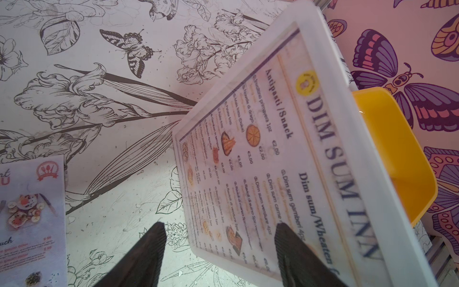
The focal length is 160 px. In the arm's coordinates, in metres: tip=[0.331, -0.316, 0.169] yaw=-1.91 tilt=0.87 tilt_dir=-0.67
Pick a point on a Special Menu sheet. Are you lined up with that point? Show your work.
Special Menu sheet: pixel (32, 209)
Spot straight below the gripper: (185, 214)
Gap right in the picture ≈ -0.172 m
Gap up in the picture ≈ 0.008 m
Picture right, in the arm's axes = (cos(yaw), sin(yaw)) = (cos(-1.91), sin(-1.91)) = (-0.333, -0.943)
Picture up, in the arm's axes = (-sin(yaw), cos(yaw)) = (0.943, -0.333)
Move = gap right × picture right + gap up × picture up = -0.172 × (-0.333, -0.943) + 0.008 × (0.943, -0.333) = (0.065, 0.160) m
Target = tip + move = (0.331, -0.316) + (0.065, 0.160) = (0.396, -0.156) m
Length of the move = √(0.065² + 0.160²) = 0.173 m
Lined up (within 0.02 m)? 0.173 ≥ 0.02, so no
